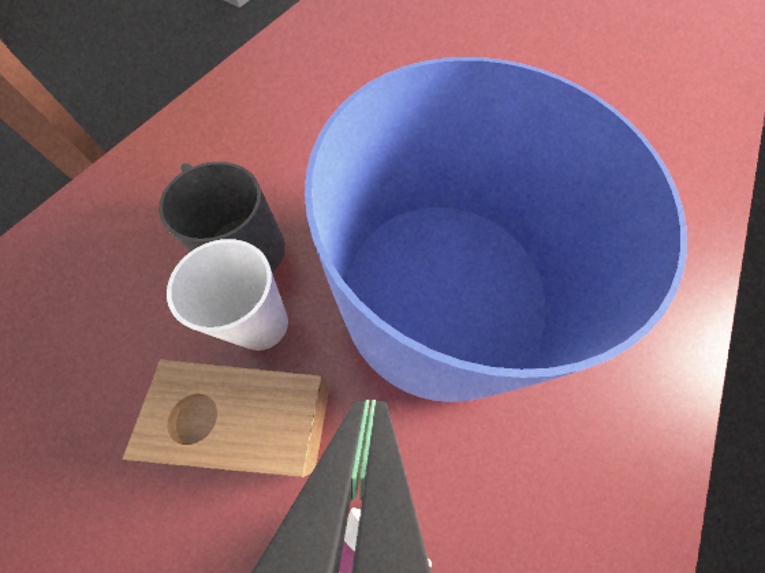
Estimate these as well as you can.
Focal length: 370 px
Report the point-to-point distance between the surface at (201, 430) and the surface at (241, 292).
11.8 centimetres.

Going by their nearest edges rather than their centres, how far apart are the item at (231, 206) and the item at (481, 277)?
6.7 centimetres.

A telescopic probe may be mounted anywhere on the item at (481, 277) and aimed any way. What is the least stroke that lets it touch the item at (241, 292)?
4.1 centimetres.

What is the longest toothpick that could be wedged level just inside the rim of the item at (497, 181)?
22.2 centimetres.

